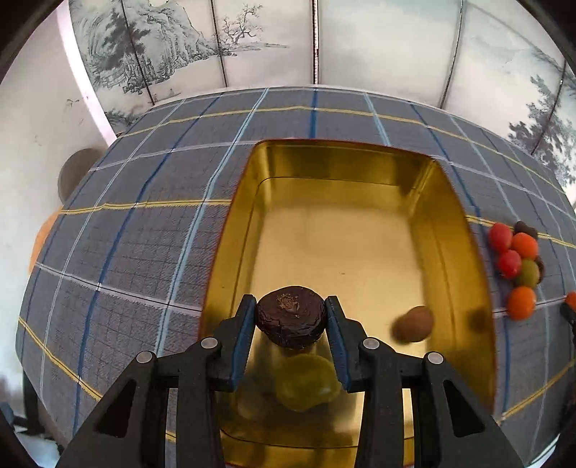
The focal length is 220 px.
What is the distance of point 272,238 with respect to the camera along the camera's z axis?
183 mm

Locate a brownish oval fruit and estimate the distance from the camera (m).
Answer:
(413, 323), 0.121 m

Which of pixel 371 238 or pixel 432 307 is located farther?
pixel 371 238

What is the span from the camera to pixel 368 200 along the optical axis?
20.1 centimetres

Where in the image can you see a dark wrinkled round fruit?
[290,316]

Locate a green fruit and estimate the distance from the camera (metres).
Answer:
[306, 383], 0.099 metres

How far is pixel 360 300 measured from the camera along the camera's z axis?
15.3 cm

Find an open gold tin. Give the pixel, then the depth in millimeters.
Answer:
(346, 155), 188 millimeters

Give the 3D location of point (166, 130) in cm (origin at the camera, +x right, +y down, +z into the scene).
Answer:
(-22.5, -20.8, 32.1)

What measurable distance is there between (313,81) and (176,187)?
70.1cm

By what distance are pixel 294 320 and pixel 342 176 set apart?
6.21 inches

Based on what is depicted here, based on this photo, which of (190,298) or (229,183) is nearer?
(190,298)

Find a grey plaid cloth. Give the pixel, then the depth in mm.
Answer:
[144,230], 199 mm

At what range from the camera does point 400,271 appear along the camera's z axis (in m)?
0.162

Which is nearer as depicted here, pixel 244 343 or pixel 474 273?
pixel 244 343

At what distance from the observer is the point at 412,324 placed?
0.398 feet

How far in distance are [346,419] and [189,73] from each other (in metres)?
1.287

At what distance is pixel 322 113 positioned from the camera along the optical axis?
307mm

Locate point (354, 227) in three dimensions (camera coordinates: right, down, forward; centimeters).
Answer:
(5.7, -1.4, 18.6)

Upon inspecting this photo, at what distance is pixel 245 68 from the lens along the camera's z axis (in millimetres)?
717

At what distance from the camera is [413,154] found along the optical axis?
0.171m

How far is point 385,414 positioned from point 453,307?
5.51 inches
